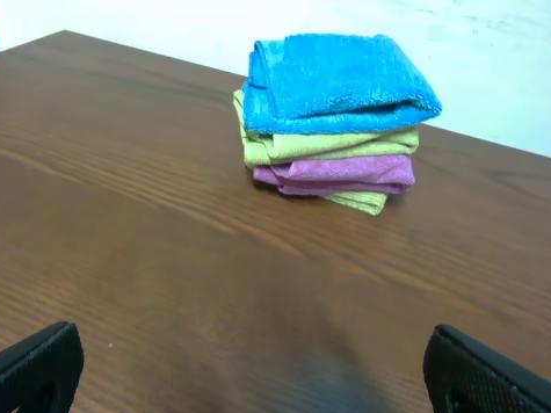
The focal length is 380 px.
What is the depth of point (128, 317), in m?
0.263
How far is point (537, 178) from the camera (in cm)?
49.4
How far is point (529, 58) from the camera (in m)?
0.515
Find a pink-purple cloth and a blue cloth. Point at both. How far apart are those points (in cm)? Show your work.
Pink-purple cloth: at (379, 173), depth ≈ 34.7 cm
Blue cloth: at (333, 82), depth ≈ 32.4 cm
Offset in the image plane ≈ 9.0 cm
Depth offset = 34.7 - 32.4 = 2.3 cm
Distance = √(offset in the image plane² + depth offset²) = √(9.0² + 2.3²) = 9.3 cm
